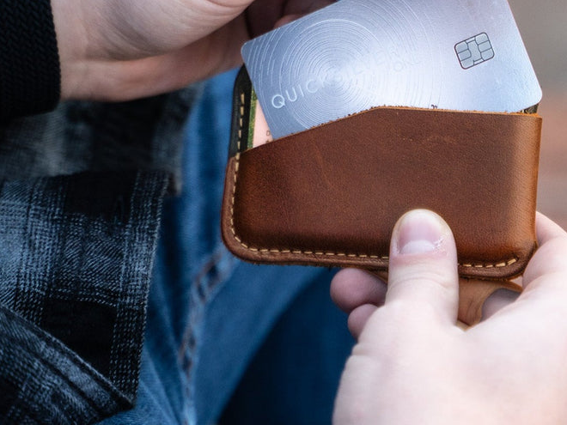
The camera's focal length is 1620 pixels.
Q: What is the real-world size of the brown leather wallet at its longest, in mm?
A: 101 millimetres
